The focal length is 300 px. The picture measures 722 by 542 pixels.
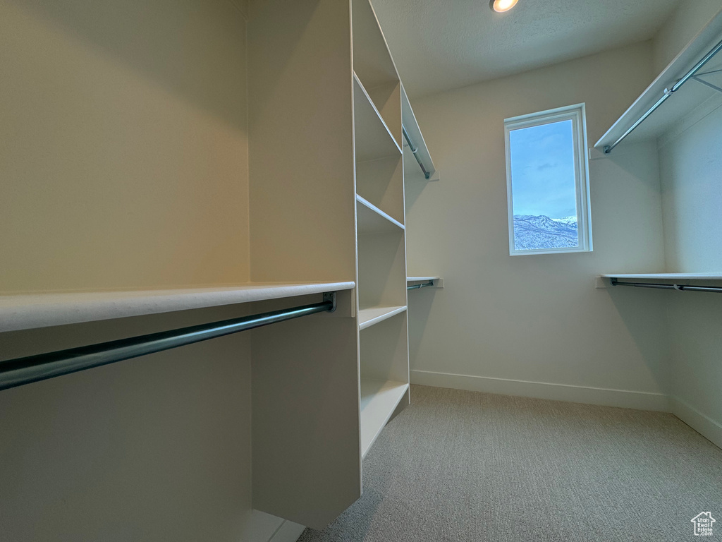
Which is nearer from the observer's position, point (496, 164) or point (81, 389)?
point (81, 389)

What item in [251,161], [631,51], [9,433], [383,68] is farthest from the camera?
[631,51]

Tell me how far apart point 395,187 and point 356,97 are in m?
0.60

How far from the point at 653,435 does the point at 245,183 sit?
103 inches

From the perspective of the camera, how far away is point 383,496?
1336 mm

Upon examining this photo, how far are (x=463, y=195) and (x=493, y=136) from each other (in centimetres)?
54

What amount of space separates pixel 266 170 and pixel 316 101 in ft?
0.89

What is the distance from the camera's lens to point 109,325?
62 cm

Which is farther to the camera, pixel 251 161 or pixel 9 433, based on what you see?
pixel 251 161

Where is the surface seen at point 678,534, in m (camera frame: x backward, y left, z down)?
(-1.11, -1.19, 0.99)

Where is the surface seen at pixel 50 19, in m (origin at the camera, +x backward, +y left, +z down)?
(-0.56, 0.59, -0.48)

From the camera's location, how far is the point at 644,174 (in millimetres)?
2145

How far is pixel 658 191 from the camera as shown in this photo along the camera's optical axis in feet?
6.96

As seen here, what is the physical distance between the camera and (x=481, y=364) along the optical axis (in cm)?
250

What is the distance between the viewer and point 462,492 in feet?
4.42

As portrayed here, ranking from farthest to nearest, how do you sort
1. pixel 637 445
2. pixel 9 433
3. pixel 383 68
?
pixel 637 445, pixel 383 68, pixel 9 433

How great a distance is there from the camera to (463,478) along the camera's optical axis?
4.70ft

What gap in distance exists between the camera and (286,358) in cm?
96

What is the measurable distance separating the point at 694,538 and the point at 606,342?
1.33 metres

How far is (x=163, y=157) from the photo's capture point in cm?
76

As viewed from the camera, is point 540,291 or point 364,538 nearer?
point 364,538

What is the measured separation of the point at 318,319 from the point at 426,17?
2.12 meters

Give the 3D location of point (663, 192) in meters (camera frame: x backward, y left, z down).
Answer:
(-2.09, -2.13, -0.55)
